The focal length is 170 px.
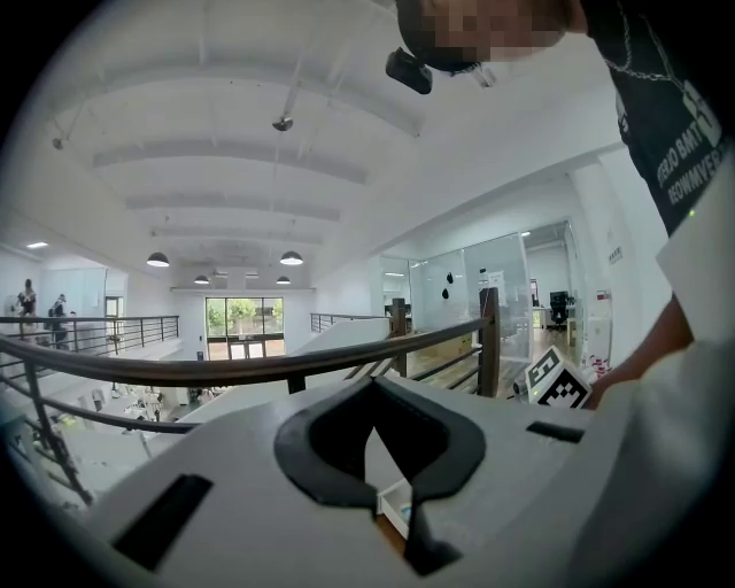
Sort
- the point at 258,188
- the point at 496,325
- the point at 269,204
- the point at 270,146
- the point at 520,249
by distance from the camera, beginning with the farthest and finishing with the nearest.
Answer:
the point at 269,204 → the point at 258,188 → the point at 520,249 → the point at 270,146 → the point at 496,325

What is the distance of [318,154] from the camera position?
261.7 cm

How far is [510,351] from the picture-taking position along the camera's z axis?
2.821 m

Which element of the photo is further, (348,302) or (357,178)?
(348,302)

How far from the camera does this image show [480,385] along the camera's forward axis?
133.8 centimetres

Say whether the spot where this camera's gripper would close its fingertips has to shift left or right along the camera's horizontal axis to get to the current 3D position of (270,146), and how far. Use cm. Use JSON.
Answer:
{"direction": "left", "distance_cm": 173.2}

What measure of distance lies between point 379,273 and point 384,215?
139.4cm

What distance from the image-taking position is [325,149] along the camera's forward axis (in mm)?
2530

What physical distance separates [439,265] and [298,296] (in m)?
5.079

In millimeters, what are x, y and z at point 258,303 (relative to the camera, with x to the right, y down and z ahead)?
(-4108, 470, 5795)

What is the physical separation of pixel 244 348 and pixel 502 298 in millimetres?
8101

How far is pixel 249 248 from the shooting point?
5.361 metres

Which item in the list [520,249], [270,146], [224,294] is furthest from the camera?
[224,294]

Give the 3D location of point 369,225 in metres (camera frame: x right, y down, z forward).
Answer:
(-0.010, -1.285, 3.272)

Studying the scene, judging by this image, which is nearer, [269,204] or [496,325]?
[496,325]

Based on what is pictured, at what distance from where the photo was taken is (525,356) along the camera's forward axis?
2.550 meters

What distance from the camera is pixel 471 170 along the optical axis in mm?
1502

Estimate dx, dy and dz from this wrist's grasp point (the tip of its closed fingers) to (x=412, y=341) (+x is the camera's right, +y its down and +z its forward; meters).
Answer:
(0.195, 0.185, 0.677)

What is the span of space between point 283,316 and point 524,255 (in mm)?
7247

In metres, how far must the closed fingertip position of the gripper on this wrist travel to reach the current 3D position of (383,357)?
0.635

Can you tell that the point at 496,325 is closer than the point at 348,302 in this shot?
Yes

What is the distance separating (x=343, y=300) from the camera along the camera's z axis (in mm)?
4857

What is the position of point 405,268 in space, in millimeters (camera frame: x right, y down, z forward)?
(1032, -657, 4852)

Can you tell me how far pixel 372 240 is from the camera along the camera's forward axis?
3.170 meters

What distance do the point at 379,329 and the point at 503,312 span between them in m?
2.572

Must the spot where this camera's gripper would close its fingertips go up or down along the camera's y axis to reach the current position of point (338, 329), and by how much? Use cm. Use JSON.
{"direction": "down", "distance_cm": 44.4}

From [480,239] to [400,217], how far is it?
6.980 feet
